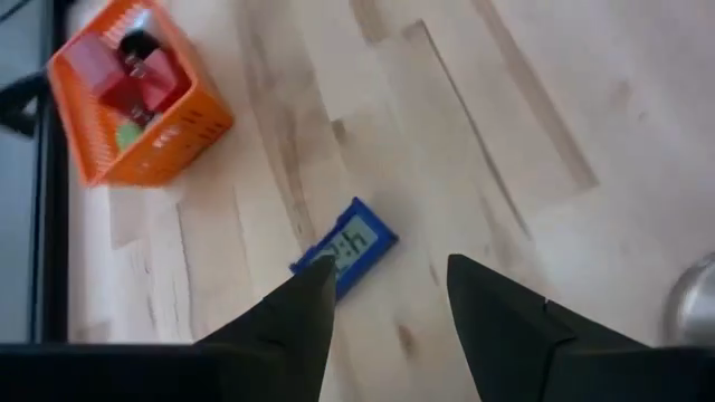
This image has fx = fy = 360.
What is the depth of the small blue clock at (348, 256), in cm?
22.7
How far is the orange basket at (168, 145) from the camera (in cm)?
27.9
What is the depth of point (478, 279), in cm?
8.5
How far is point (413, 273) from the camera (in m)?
0.212
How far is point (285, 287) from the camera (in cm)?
8.1
